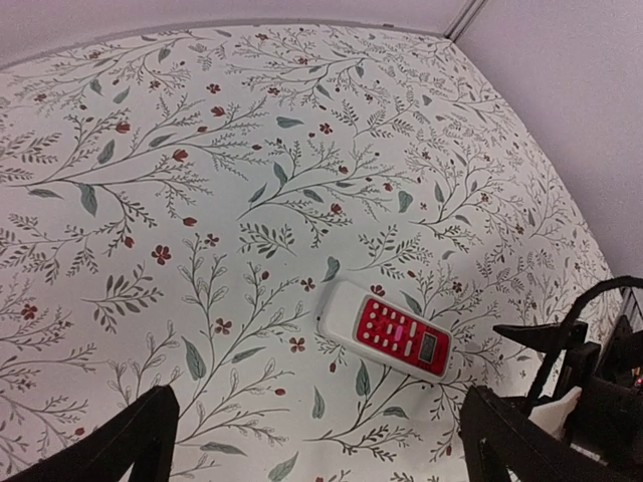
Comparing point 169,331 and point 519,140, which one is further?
point 519,140

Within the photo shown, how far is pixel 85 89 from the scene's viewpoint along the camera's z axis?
1.003 ft

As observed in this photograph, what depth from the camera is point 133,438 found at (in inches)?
2.61

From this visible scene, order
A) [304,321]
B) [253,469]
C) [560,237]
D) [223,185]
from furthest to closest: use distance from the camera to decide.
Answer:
1. [560,237]
2. [223,185]
3. [304,321]
4. [253,469]

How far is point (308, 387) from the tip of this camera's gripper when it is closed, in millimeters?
181

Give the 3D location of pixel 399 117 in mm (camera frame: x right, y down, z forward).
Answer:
(113, -165, 451)

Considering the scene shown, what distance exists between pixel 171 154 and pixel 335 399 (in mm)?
272

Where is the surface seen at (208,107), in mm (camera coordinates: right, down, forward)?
(-122, -142, 348)

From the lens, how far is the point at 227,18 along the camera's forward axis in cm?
43.9

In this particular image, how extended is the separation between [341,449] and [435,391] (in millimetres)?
109

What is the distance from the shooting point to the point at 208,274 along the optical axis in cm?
27.3

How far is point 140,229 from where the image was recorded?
0.267 m

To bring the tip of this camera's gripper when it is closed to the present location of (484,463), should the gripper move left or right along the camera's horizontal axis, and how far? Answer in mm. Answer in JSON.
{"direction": "right", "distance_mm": 48}

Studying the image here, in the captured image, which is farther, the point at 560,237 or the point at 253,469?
the point at 560,237

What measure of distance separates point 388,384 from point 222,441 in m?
0.150

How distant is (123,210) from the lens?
26.9 centimetres

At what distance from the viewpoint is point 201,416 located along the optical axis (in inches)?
8.75

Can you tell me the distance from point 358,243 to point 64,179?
295 mm

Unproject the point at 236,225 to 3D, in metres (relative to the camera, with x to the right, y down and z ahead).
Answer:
(-0.073, -0.009, 0.301)

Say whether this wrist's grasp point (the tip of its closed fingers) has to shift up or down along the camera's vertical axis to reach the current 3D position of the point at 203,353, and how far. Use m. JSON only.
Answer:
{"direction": "down", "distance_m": 0.039}

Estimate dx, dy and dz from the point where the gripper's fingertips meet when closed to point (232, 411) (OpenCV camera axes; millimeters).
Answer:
(-66, 80, 139)

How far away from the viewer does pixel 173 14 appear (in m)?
0.390

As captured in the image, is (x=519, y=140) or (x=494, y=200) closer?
(x=494, y=200)

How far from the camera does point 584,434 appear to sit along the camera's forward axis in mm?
171

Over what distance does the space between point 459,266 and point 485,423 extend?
314mm

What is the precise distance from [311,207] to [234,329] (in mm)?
141

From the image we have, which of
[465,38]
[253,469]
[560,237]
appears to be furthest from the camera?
[465,38]
